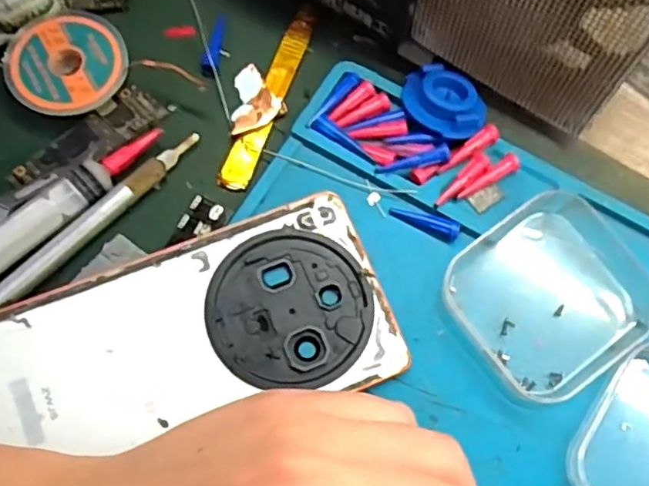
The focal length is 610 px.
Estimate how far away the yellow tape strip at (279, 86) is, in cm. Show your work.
Endpoints: (306, 8), (228, 190)
Physical size: about 8.1 cm
Size in the image = sqrt((306 - 228)^2 + (190 - 8)^2) = 198 px
Distance from the camera = focal length * physical size / size in the image = 610 * 8.1 / 198 = 25.0 cm
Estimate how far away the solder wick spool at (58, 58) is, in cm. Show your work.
Endpoints: (2, 65), (129, 65)
Physical size: about 4.9 cm
Size in the image = 129 - 2 = 127 px
Distance from the camera = focal length * physical size / size in the image = 610 * 4.9 / 127 = 23.5 cm
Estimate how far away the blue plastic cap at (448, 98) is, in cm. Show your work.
Endpoints: (405, 83), (484, 124)
Physical size: about 3.5 cm
Size in the image = sqrt((484 - 405)^2 + (124 - 83)^2) = 89 px
Distance from the camera = focal length * physical size / size in the image = 610 * 3.5 / 89 = 24.0 cm
